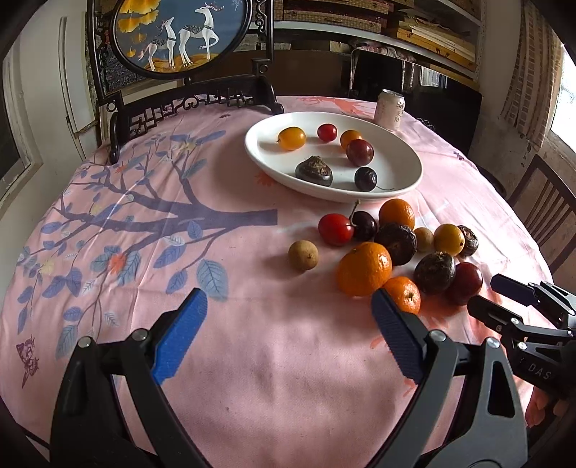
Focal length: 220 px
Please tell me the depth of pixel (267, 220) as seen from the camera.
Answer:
about 22.3 centimetres
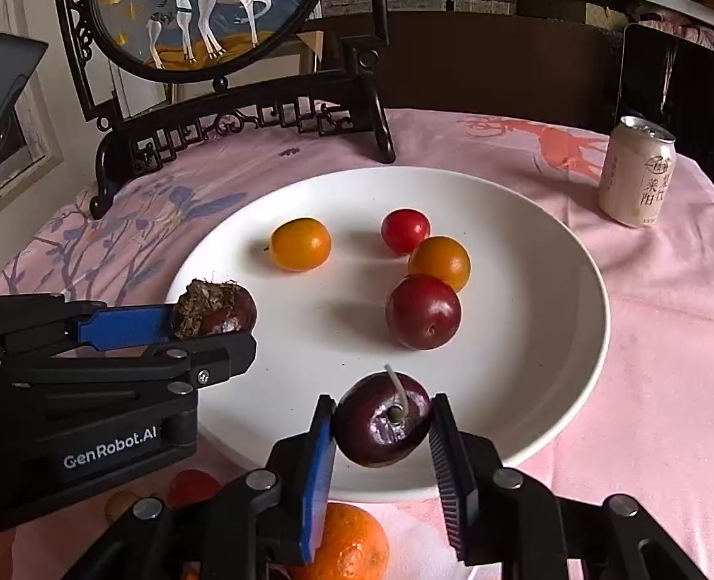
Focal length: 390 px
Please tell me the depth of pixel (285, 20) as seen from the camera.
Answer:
about 36.0 centimetres
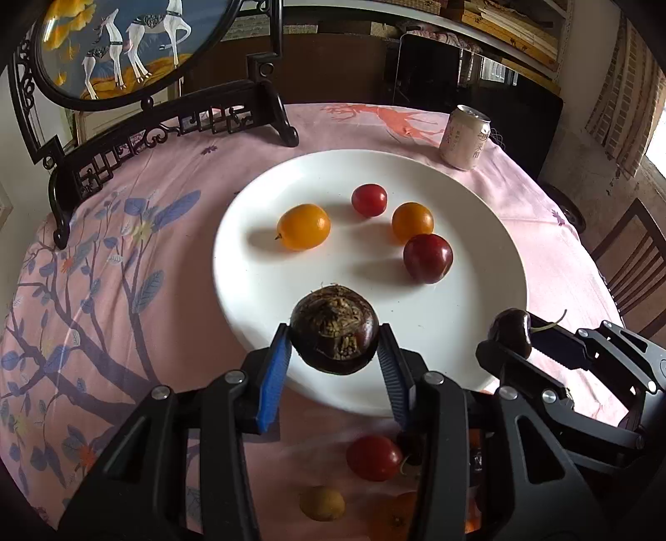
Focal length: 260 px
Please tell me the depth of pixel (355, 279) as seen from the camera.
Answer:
about 19.6 centimetres
